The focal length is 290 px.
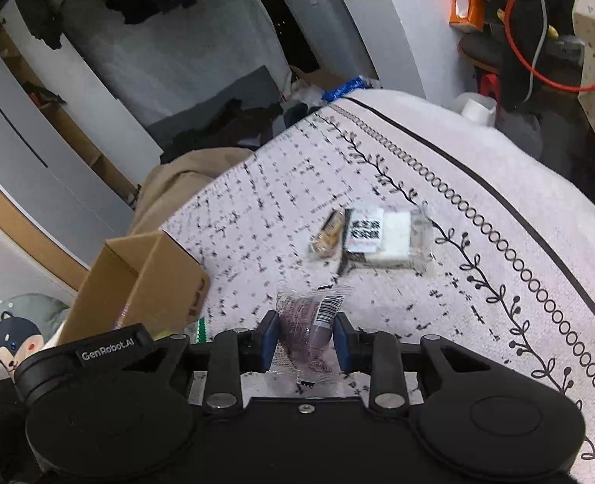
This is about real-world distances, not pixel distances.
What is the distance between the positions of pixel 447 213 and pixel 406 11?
654 mm

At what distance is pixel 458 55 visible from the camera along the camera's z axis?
62.4cm

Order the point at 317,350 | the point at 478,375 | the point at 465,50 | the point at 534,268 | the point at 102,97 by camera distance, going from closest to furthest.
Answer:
the point at 478,375, the point at 317,350, the point at 534,268, the point at 465,50, the point at 102,97

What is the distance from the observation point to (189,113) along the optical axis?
164.2 centimetres

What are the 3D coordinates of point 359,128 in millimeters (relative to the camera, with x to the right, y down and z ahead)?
(86, -160, 374)

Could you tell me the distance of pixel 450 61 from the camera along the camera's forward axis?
63.3 cm

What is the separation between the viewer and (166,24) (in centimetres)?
123.7

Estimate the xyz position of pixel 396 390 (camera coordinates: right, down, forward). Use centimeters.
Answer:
(2.4, 3.6, 5.9)

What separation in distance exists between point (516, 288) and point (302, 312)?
0.165m

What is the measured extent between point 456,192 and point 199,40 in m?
1.849

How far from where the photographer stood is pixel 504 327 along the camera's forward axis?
15.9cm

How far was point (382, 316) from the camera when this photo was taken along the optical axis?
0.210 m

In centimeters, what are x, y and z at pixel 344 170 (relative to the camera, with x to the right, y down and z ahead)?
(5.8, -8.8, 34.2)

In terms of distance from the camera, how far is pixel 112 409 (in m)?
0.045

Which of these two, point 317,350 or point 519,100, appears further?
point 519,100

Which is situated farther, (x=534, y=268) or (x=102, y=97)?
(x=102, y=97)

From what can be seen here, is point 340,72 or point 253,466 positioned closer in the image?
point 253,466

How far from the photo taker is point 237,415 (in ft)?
0.171

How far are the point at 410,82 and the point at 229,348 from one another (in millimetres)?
888

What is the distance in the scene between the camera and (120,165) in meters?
1.581

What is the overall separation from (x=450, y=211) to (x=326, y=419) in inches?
9.17

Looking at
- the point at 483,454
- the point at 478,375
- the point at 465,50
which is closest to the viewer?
the point at 483,454

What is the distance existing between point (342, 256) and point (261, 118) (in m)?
1.345
